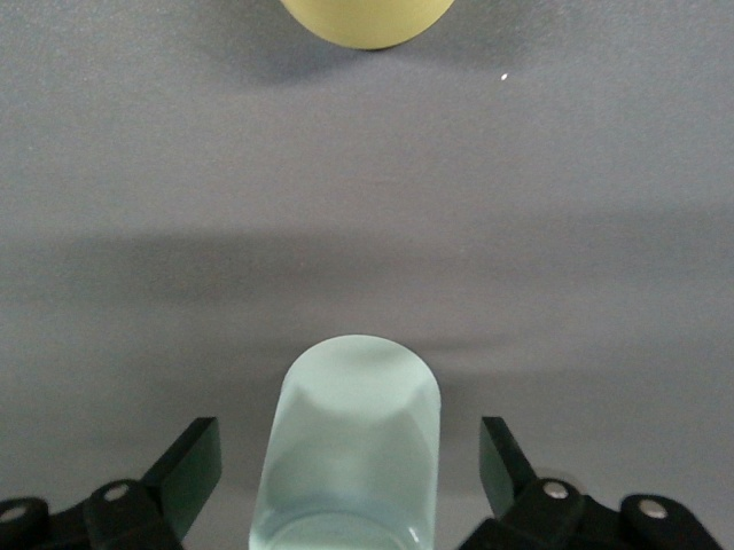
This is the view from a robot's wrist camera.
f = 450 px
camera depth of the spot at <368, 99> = 17.2 centimeters
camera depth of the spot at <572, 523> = 9.3 centimeters
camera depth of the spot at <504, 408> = 21.4 centimeters
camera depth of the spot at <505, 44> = 16.4 centimeters
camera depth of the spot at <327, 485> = 13.0 centimeters
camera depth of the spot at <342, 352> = 19.5 centimeters
